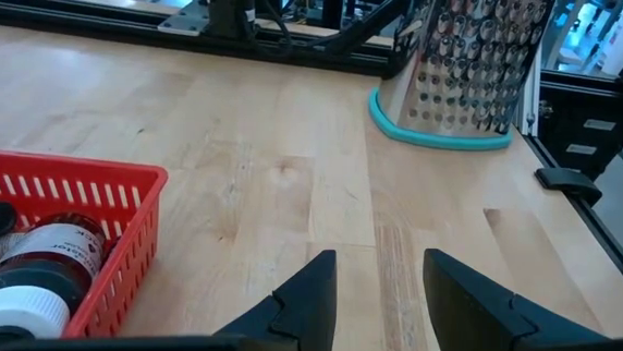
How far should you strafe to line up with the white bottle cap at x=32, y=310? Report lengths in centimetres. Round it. 11 cm to the left to line up with the white bottle cap at x=32, y=310.
